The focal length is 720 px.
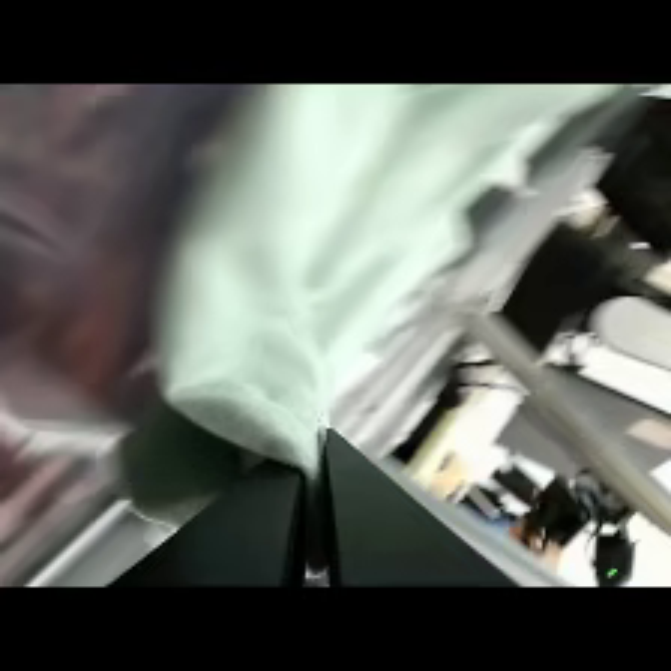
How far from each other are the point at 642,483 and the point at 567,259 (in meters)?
0.261

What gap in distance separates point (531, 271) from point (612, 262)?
2.91 inches

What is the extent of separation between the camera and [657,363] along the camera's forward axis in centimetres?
66.4

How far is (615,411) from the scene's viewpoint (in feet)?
4.998

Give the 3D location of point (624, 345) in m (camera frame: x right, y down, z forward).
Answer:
(0.293, -0.001, 0.676)

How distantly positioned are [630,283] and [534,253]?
0.302 ft

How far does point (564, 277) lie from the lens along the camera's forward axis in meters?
0.691

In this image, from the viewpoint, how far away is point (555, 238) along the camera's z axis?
27.63 inches

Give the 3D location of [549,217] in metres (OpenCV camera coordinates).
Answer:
(0.233, -0.128, 0.706)

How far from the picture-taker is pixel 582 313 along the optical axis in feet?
2.273

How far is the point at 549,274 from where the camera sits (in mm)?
701

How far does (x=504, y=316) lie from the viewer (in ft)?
2.419

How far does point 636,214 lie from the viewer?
199.7 centimetres

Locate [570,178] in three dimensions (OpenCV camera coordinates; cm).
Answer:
(26.9, -17.7, 75.1)

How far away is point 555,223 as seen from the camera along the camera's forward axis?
71.1cm
